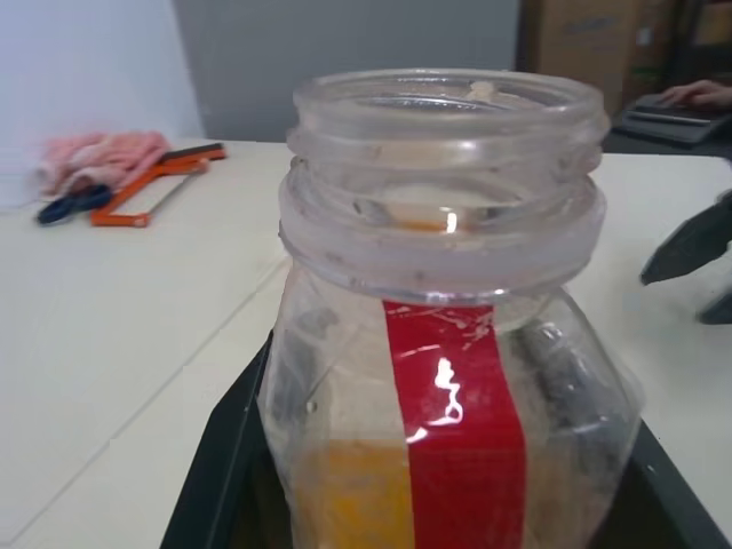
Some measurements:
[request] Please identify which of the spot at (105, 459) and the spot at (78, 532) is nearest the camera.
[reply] the spot at (78, 532)
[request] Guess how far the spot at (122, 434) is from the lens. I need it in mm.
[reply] 240mm
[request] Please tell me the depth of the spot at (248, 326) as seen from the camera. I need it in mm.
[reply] 314mm
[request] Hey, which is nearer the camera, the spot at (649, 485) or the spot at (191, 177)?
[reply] the spot at (649, 485)
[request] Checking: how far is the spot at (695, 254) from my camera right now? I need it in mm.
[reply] 224mm
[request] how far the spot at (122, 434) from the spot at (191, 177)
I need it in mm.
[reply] 436mm
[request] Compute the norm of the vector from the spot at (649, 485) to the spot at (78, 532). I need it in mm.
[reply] 229mm
